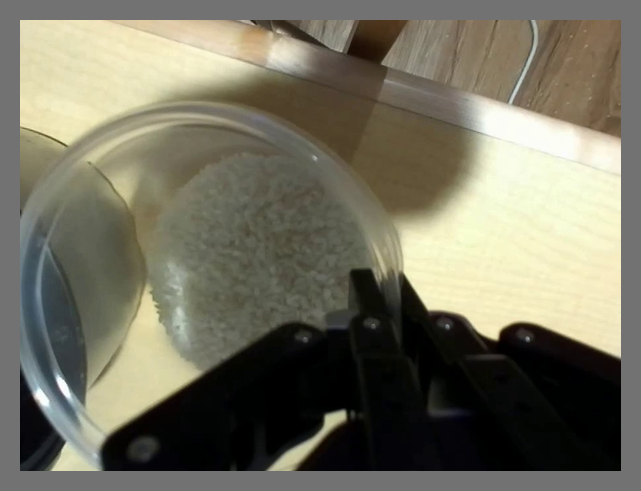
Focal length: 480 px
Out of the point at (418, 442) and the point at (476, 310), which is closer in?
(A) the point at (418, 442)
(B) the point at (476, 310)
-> (A)
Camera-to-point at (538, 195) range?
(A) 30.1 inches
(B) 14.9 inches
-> (B)
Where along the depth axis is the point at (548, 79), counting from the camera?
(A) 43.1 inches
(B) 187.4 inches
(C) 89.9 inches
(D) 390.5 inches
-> (A)
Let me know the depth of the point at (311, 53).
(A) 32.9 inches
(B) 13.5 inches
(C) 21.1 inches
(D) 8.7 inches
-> (B)
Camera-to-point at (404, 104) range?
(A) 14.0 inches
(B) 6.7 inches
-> (A)
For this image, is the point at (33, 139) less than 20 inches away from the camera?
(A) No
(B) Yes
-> (B)
